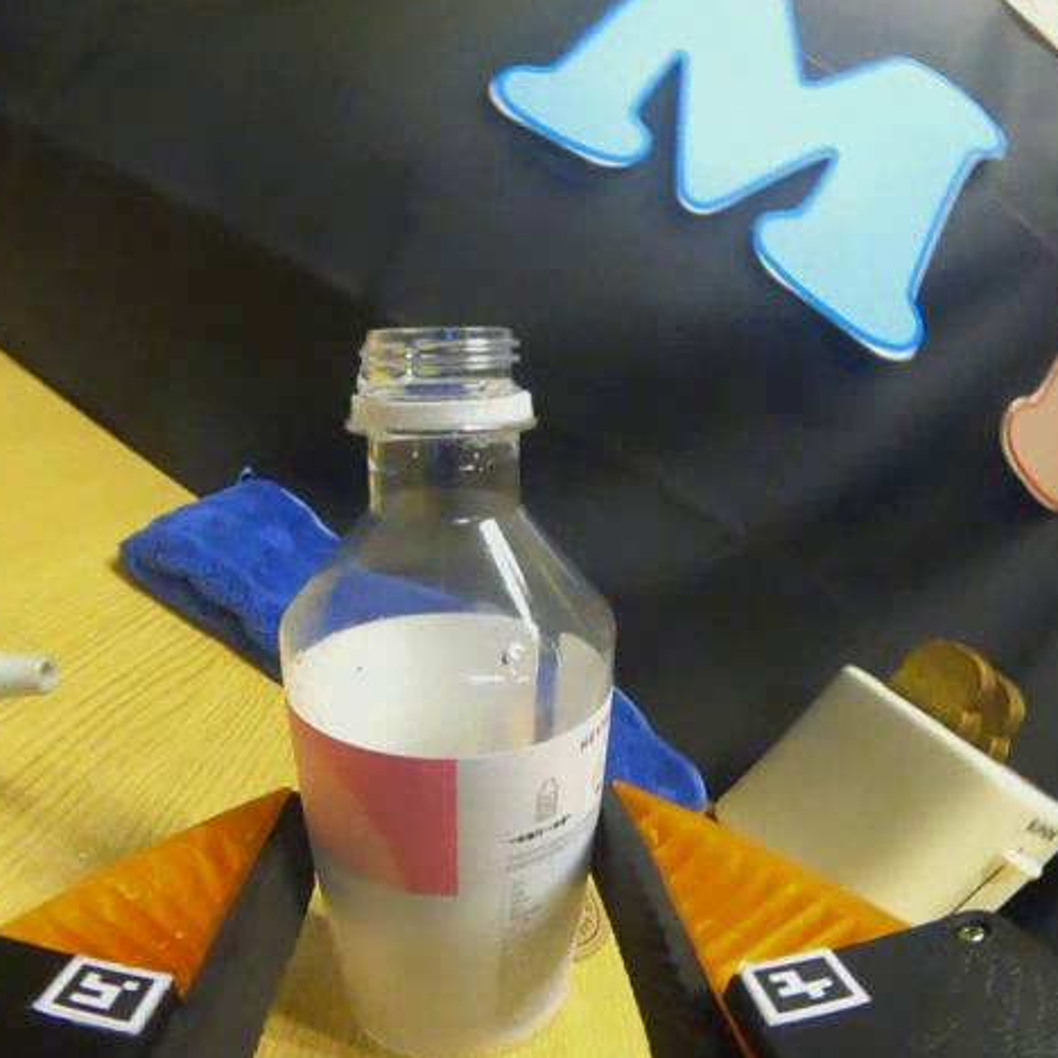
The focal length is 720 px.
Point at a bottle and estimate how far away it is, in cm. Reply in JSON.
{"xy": [446, 629], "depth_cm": 9.8}
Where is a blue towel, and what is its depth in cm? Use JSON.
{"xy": [224, 554], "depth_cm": 36.6}
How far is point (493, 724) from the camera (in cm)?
9.5
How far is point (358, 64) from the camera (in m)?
0.404
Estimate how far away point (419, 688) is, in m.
0.096
